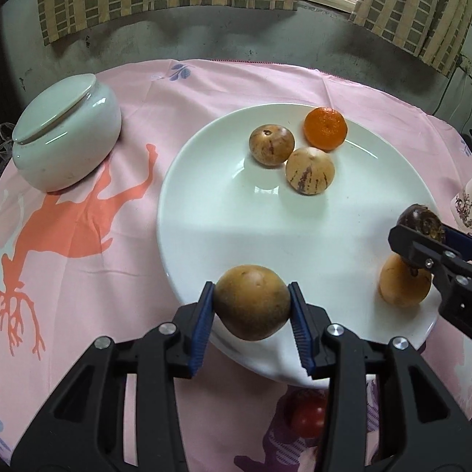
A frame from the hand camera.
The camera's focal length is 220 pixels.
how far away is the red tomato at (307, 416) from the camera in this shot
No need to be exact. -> 10 centimetres
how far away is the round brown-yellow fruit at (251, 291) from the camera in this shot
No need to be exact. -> 10 centimetres
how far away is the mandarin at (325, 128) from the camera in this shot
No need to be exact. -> 19 centimetres
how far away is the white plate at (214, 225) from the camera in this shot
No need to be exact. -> 16 centimetres
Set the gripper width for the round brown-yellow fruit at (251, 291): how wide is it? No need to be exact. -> 4 centimetres
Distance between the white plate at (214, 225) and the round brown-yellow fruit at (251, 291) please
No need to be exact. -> 8 centimetres
